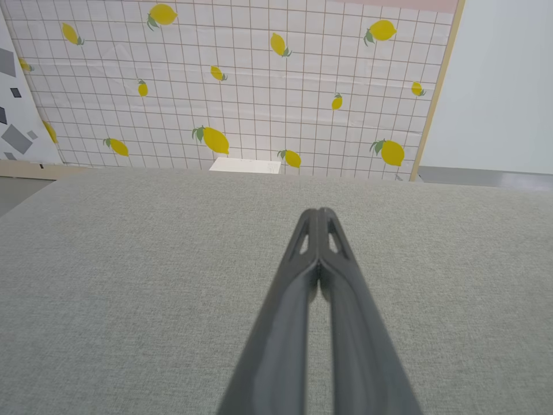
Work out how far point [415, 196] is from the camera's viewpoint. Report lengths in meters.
0.388 meters or so.
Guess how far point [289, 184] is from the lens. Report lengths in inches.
Roughly 16.3 inches.
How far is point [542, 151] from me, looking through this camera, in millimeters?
That's 953 millimeters.
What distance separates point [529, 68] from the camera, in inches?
Roughly 31.5 inches from the viewpoint.
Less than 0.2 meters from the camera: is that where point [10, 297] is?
no
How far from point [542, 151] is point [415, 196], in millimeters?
Somewhere around 1028 millimeters.
